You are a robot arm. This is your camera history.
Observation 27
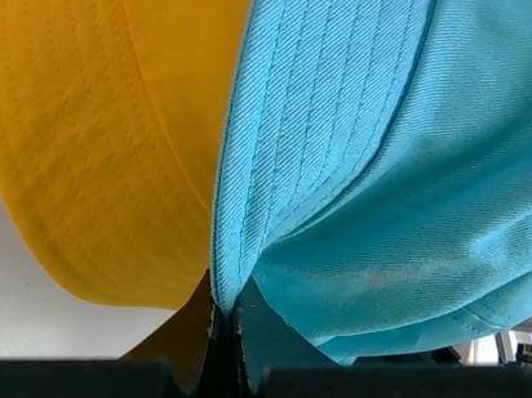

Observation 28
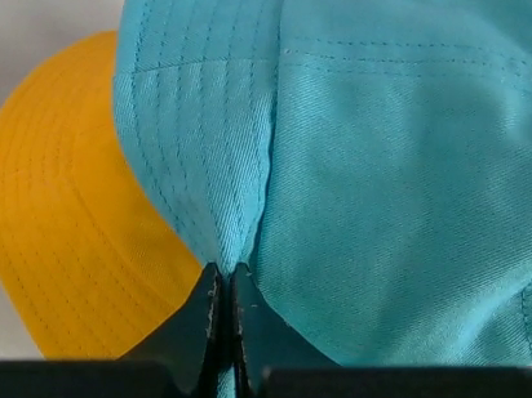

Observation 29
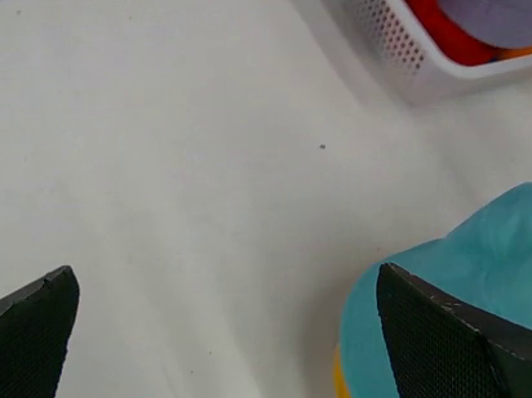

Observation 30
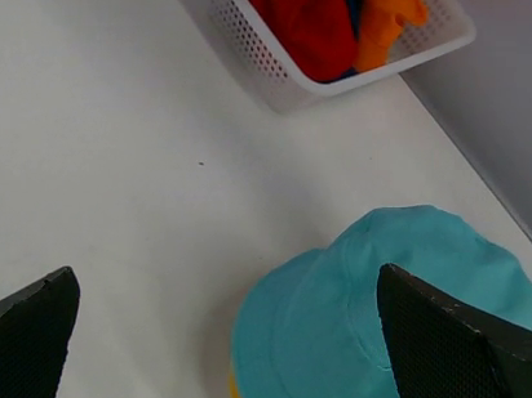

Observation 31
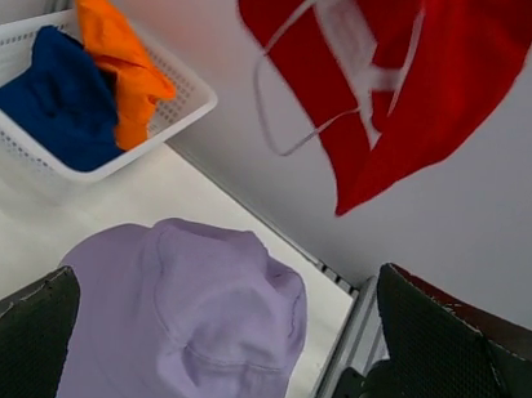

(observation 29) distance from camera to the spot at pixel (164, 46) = 57.9cm
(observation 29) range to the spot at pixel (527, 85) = 68.6cm
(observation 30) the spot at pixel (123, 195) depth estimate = 52.4cm
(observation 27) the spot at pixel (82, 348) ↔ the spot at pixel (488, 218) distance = 23.5cm
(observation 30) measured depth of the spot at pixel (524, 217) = 78.3cm
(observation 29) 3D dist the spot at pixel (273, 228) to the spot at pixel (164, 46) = 25.2cm
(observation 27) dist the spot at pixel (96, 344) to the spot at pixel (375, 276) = 20.5cm
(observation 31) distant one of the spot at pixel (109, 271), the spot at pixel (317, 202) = The spot at pixel (317, 202)
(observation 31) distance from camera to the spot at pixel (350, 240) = 87.7cm
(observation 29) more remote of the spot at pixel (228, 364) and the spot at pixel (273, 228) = The spot at pixel (273, 228)
